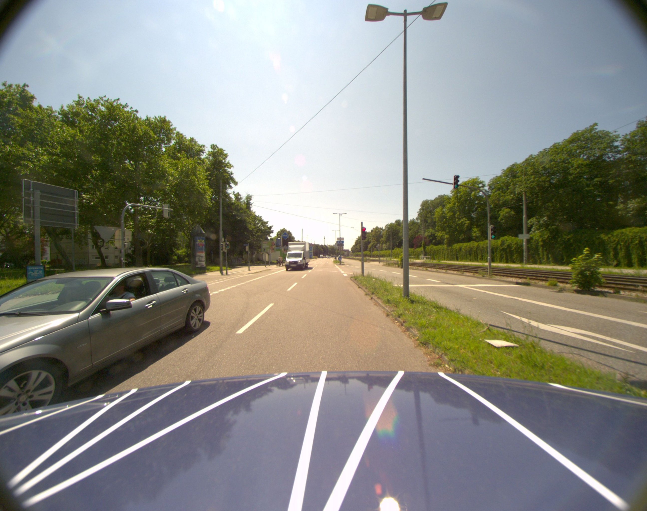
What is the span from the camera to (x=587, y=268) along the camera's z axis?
8.41 metres

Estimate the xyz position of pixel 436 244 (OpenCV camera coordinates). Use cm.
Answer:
(2629, -329, 5343)

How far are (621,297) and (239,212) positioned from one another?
54736 millimetres

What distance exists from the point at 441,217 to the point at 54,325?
158 feet

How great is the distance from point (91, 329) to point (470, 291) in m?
12.0

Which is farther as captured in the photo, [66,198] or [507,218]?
[507,218]

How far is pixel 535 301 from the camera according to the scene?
26.1ft

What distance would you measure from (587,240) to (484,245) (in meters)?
12.7

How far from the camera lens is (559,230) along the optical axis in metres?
21.7

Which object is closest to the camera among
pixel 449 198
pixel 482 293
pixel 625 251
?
pixel 482 293

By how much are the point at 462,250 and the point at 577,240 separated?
1701 cm

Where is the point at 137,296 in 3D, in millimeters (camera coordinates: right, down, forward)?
(-3192, 659, 3880)

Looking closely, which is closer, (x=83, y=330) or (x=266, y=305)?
(x=83, y=330)

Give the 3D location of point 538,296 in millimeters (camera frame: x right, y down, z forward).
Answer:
(8314, 1494, 8822)

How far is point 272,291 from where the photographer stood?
1106 cm

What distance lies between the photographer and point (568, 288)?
33.5 feet

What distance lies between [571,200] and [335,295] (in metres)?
25.8

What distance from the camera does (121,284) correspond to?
135 inches

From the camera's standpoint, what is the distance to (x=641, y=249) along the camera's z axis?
16058 mm

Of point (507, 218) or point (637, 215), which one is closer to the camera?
point (637, 215)

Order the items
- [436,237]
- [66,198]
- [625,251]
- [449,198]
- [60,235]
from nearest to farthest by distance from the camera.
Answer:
[66,198], [625,251], [60,235], [449,198], [436,237]

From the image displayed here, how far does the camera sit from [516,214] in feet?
120

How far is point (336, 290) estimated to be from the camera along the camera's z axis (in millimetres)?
10939
